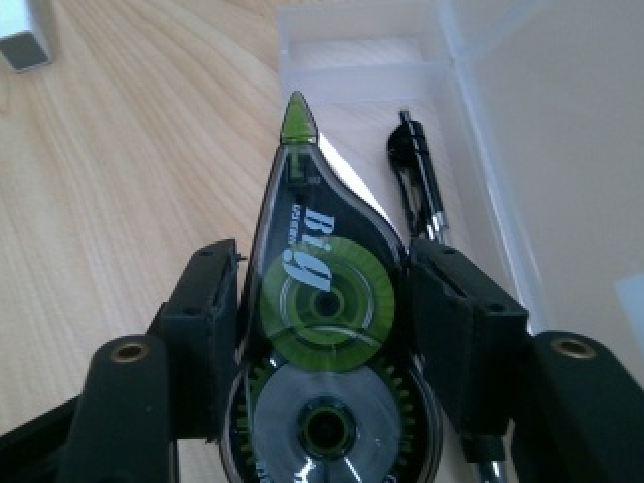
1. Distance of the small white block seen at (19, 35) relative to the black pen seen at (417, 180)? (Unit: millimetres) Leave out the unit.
191
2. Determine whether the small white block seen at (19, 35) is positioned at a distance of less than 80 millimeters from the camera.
No
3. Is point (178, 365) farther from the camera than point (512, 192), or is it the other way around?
point (512, 192)
